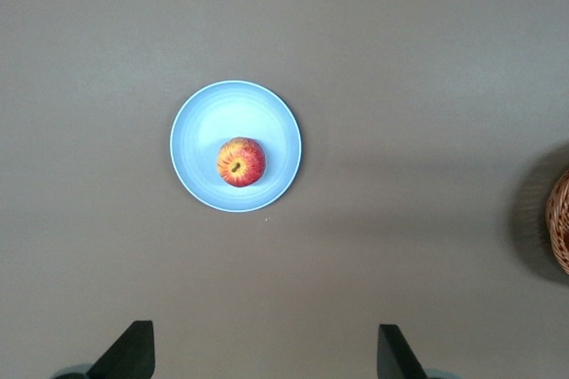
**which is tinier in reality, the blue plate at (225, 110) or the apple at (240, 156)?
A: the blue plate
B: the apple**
B

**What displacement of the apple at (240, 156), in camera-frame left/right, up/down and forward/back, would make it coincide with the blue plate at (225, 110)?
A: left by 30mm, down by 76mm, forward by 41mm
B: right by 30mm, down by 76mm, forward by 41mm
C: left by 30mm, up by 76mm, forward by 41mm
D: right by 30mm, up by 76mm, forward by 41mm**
C

